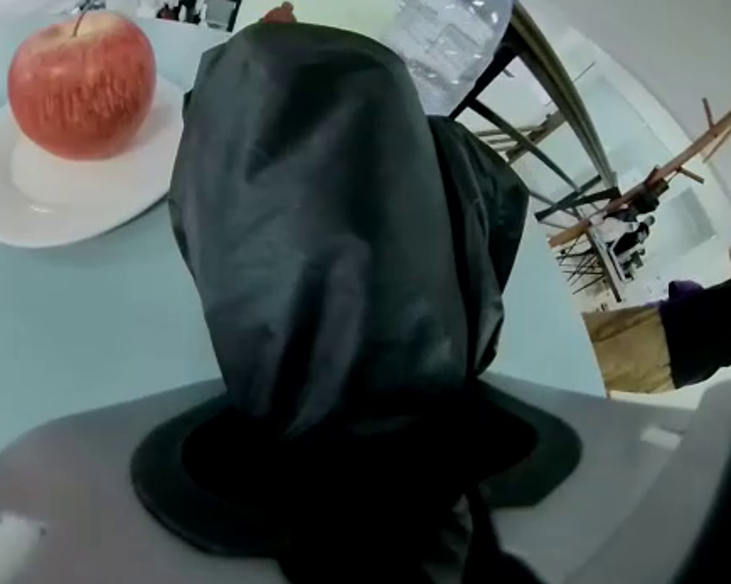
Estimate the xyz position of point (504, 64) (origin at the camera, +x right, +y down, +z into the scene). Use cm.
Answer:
(30.5, -47.5, 37.1)

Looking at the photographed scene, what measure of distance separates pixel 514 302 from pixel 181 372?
307 mm

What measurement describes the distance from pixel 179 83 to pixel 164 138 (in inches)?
3.50

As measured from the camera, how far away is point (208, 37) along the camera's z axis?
0.17m

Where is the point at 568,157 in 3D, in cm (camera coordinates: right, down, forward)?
(310.8, -192.3, 288.9)

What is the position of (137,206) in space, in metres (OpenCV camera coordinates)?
(-0.113, -0.038, 0.095)

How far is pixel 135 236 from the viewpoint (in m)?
0.09

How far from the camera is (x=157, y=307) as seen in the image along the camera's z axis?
9.2cm

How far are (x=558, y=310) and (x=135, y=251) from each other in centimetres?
47.3

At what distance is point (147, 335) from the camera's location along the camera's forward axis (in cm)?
8.6

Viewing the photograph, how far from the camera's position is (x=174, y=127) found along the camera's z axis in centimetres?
11.2

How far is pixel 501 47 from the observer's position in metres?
0.34

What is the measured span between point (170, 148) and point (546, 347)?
40.1 cm

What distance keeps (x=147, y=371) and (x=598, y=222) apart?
932 millimetres

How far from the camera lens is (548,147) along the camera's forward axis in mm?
2805

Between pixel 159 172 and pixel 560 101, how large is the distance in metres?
0.91

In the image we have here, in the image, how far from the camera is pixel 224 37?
0.19 meters

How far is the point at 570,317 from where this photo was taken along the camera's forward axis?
0.36 metres
